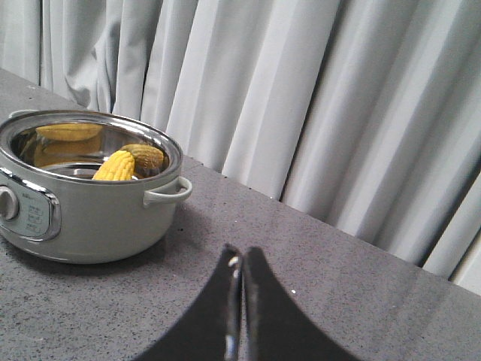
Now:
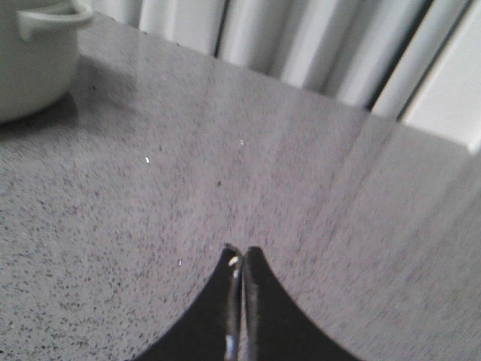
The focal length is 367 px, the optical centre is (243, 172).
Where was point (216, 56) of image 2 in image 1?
[280, 201]
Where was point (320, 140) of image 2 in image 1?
[367, 294]
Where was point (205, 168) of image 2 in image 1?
hidden
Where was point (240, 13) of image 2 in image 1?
[304, 171]
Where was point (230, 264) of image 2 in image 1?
on the gripper
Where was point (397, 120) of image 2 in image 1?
[448, 281]
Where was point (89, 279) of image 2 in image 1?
out of view
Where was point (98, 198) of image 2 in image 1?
hidden
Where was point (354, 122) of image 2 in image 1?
[403, 277]
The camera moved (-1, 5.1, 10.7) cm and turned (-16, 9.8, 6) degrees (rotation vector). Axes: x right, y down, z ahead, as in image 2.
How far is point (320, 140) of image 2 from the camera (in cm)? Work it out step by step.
In image 1: (367, 294)
Lens distortion: small
Corrected for the turn = (367, 294) rotated by (16, -9.8, -6) degrees = (302, 175)
Parallax in y = 175 - 140 = 35 px
Pixels from centre = 175 - 172 = 3 px
Depth = (focal length * move down - pixels from centre * move ahead) / parallax = (367 * 5.1 - 3 * 10.7) / 35 = (1871.7 - 32.1) / 35 = 1839.6 / 35 = 52.6 cm
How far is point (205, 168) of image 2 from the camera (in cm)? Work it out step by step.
In image 1: hidden, so can't triangulate
Depth by eye: about 40.2 cm
